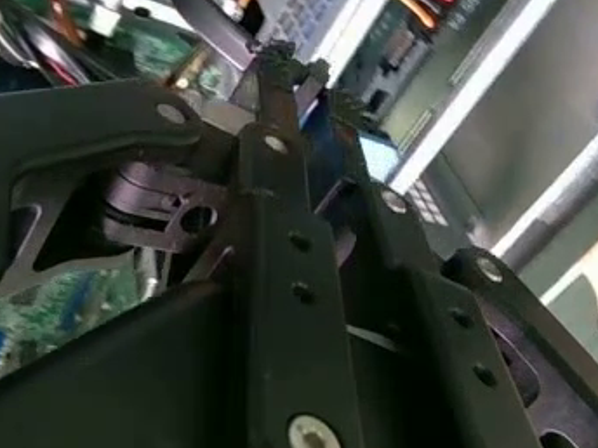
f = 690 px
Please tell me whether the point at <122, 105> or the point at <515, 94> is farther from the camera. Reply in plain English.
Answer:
Checking the point at <122, 105> against the point at <515, 94>, the farther from the camera turns out to be the point at <515, 94>.
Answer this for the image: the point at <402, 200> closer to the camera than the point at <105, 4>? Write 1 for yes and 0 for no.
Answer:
1
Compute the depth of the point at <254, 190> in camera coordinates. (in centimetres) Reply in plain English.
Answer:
The estimated depth of the point at <254, 190> from the camera is 10.1 centimeters.
